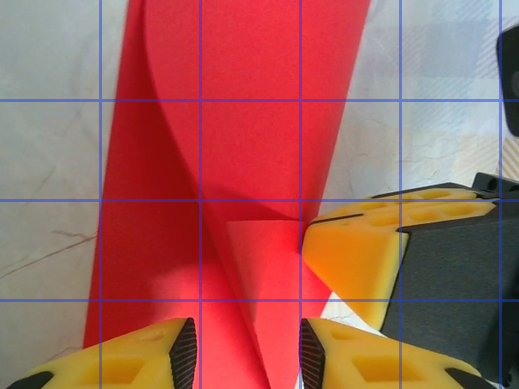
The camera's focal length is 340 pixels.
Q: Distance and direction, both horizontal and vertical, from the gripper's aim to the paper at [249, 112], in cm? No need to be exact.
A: Shift it 0 cm to the right and 5 cm up.
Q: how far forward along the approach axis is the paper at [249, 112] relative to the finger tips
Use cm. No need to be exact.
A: About 4 cm along the axis.
